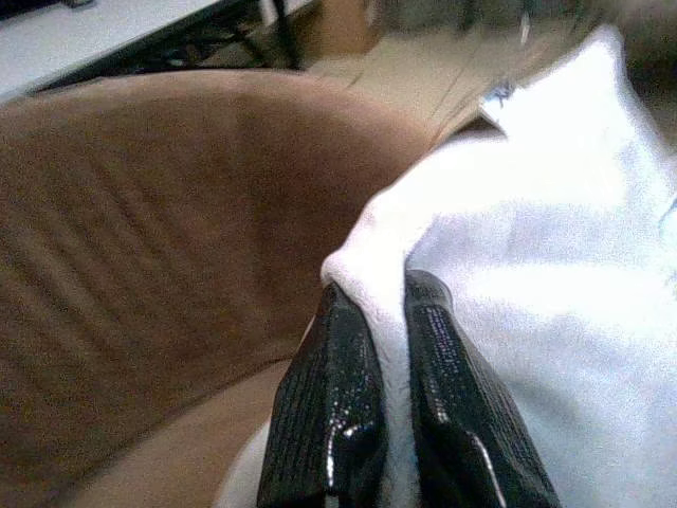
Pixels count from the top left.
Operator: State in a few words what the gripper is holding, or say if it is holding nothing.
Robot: A piece of white fabric
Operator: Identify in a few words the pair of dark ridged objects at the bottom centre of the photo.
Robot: The gripper's black fingers
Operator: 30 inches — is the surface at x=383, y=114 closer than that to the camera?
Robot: Yes.
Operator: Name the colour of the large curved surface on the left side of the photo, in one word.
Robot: Brown
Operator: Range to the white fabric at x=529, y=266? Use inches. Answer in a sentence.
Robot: The depth of the white fabric at x=529, y=266 is 4.3 inches.
